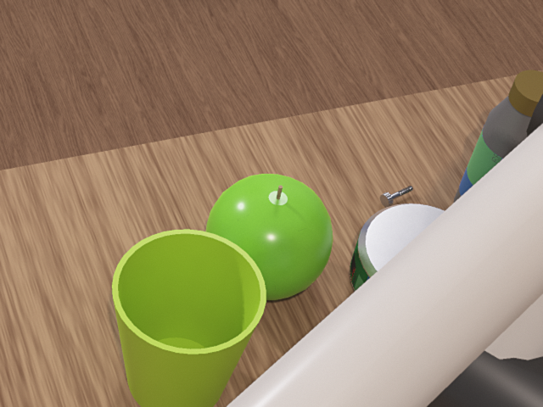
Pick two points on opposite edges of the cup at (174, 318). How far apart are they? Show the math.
Real size ≈ 7.5 cm
Opposite edges: (116, 318), (260, 318)
Size in the image = 260 - 116 = 144 px
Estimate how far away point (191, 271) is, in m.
0.623
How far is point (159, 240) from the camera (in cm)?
60.0
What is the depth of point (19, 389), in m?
0.624
